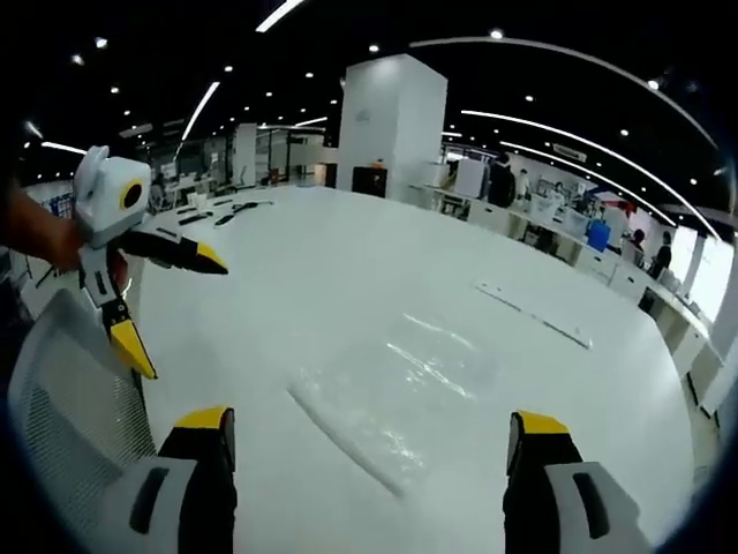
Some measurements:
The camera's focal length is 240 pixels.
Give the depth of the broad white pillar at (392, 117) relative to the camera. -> It's roughly 211.6 centimetres from the lens.
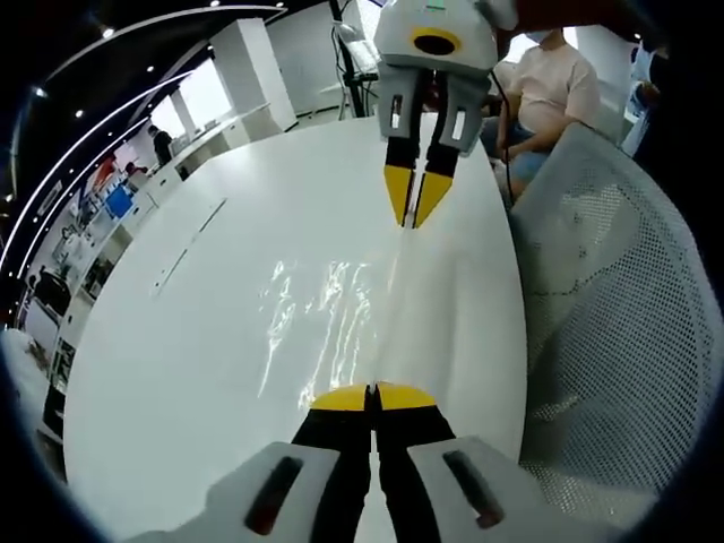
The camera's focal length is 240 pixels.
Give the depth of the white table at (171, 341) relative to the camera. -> It's roughly 26.5 centimetres from the lens.
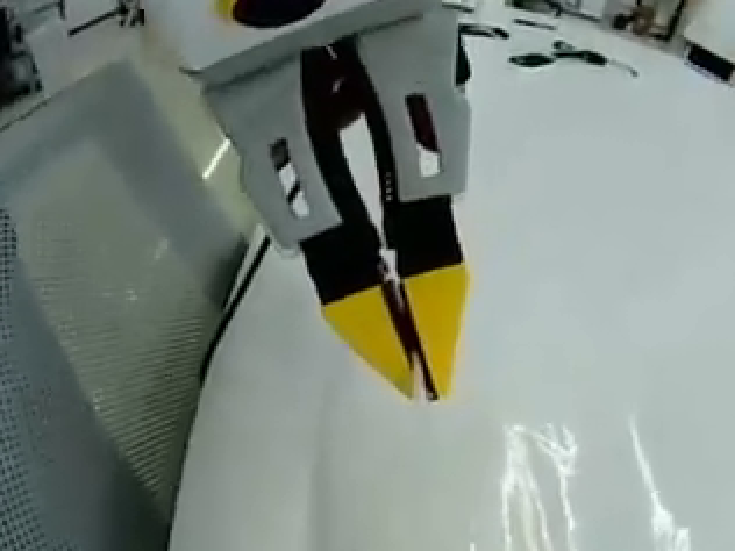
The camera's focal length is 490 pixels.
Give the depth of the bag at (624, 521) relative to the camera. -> It's roughly 20.0 centimetres from the lens.
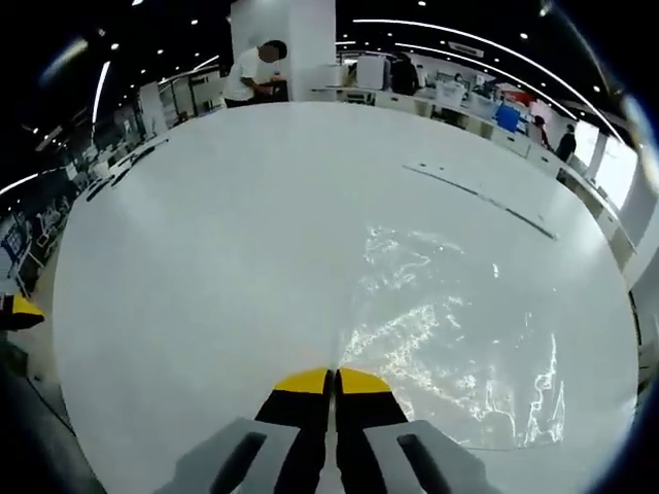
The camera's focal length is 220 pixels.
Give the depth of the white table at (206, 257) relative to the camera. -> It's roughly 19.3 centimetres from the lens.
